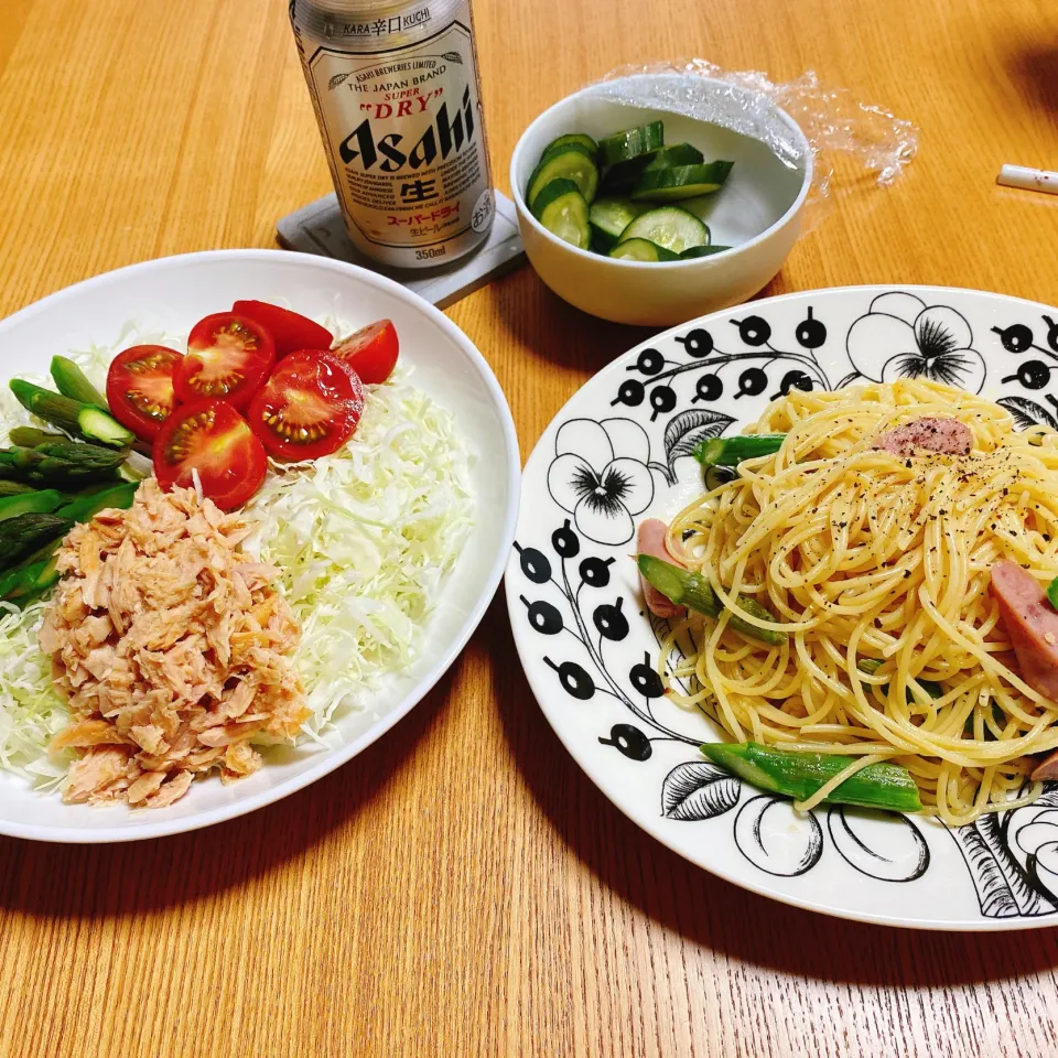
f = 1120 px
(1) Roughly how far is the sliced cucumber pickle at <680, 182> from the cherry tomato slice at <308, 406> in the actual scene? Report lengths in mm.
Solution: I get 189 mm.
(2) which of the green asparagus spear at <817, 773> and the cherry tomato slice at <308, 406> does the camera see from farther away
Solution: Probably the cherry tomato slice.
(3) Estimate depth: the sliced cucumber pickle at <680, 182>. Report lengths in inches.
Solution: Somewhere near 18.6 in.
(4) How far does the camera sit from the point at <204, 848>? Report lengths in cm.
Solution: That's 35.7 cm.
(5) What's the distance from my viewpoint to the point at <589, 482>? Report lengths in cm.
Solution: 40.6 cm.
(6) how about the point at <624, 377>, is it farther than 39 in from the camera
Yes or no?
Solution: no
